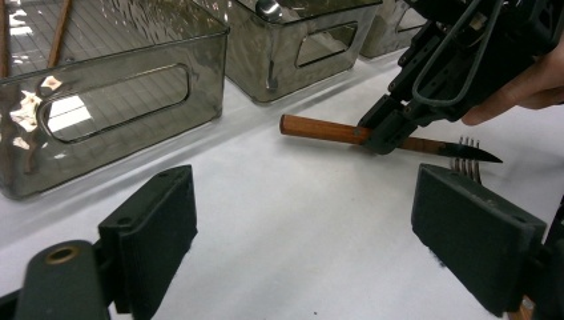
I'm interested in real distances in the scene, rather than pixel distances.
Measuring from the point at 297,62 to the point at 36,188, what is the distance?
207mm

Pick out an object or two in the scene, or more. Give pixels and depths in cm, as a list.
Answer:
- wooden-handled knife (346,134): 23.6 cm

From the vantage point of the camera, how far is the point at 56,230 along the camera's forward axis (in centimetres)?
16.2

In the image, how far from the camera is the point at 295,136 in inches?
9.81

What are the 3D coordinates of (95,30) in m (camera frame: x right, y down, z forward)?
(-0.190, -0.133, 0.292)

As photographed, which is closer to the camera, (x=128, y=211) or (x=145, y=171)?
(x=128, y=211)

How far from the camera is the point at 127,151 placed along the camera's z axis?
19.6 centimetres

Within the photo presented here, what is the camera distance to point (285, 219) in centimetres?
19.4

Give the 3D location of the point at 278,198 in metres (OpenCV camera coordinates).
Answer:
(-0.002, 0.027, 0.204)

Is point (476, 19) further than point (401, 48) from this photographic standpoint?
No

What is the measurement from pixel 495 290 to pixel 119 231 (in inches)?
3.35

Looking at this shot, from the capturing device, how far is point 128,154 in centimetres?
19.8

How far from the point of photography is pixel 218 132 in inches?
9.25

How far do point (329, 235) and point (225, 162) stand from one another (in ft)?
0.301

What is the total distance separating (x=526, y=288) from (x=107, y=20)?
0.386 metres

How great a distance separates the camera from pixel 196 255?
16.8cm

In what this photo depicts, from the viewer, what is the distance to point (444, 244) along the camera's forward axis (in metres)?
0.081

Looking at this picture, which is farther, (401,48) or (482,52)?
(401,48)
